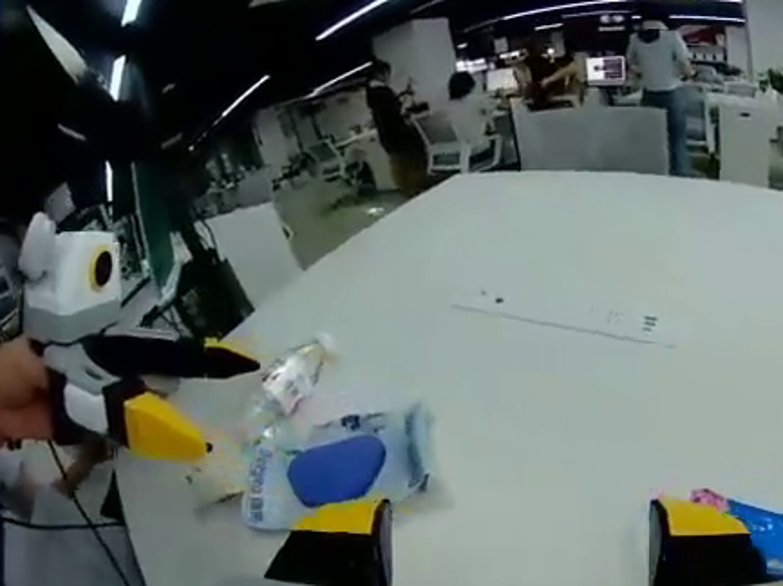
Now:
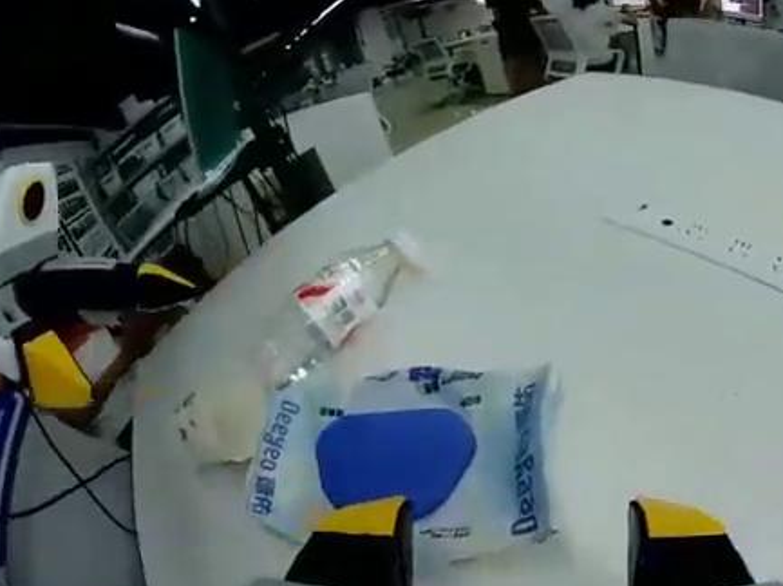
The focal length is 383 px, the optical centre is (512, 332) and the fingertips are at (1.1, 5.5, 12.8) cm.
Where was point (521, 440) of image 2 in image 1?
[410, 440]
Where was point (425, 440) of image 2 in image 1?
[356, 456]
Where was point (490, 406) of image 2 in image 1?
[392, 428]
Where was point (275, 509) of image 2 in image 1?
[267, 517]
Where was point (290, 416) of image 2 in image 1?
[266, 459]
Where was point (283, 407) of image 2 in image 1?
[260, 454]
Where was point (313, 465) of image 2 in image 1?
[288, 487]
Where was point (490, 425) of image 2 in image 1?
[393, 438]
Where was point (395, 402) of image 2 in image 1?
[334, 437]
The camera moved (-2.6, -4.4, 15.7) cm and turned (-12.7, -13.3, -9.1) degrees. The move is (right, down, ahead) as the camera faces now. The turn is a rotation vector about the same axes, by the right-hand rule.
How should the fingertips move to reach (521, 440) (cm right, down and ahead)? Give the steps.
Same point in image 1: (410, 440)
Lens distortion: small
Without the rotation = (410, 440) rotated by (12.7, 13.3, 9.1) degrees = (495, 341)
Parallax in y = 341 - 440 = -99 px
Pixels from centre = 341 - 332 = 9 px
Depth = (focal length * move down - pixels from centre * move ahead) / parallax = (383 * (-4.4) - 9 * 15.7) / (-99) = (-1685.2 - 141.3) / (-99) = -1826.5 / (-99) = 18.4 cm
Right of the camera ≈ 0.5 cm
Down from the camera ≈ 5.4 cm
Offset = (right, down, depth) - fingertips = (0.5, 5.4, 18.4) - (1.1, 5.5, 12.8) = (-0.6, -0.1, 5.6) cm
If I closed now, would that point be between the fingertips? no
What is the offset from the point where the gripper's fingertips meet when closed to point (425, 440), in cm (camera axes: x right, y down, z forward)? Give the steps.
Same point in image 1: (356, 456)
Lens distortion: large, but it has little effect on this depth
Without the rotation = (356, 456) rotated by (12.7, 13.3, 9.1) degrees = (447, 346)
Parallax in y = 346 - 440 = -94 px
Pixels from centre = 346 - 332 = 14 px
Depth = (focal length * move down - pixels from centre * move ahead) / parallax = (383 * (-4.4) - 14 * 15.7) / (-94) = (-1685.2 - 219.8) / (-94) = -1905 / (-94) = 20.3 cm
Right of the camera ≈ -4.8 cm
Down from the camera ≈ 6.0 cm
Offset = (right, down, depth) - fingertips = (-4.8, 6.0, 20.3) - (1.1, 5.5, 12.8) = (-5.9, 0.5, 7.5) cm
If I closed now, would that point be between the fingertips? no
